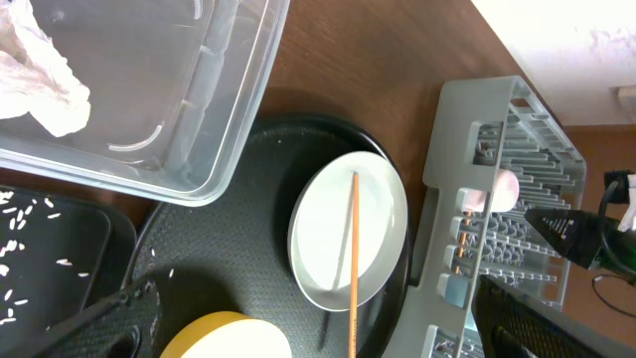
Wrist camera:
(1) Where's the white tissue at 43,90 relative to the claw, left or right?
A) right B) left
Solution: B
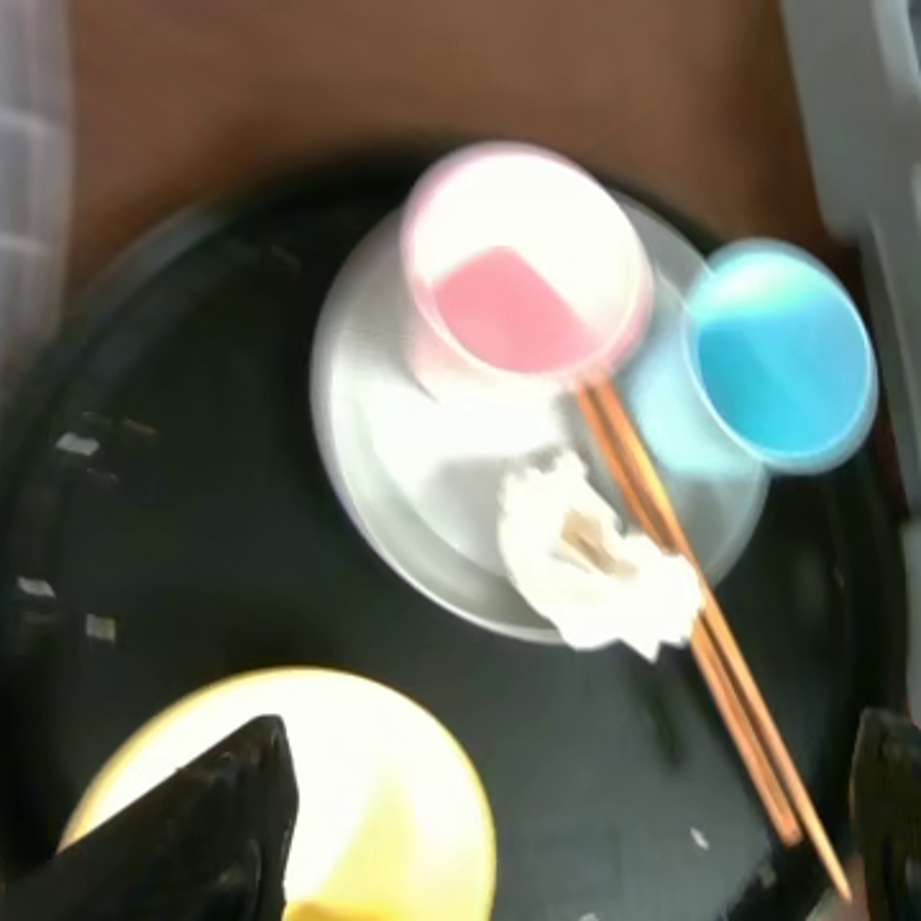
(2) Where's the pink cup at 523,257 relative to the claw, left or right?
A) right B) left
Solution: B
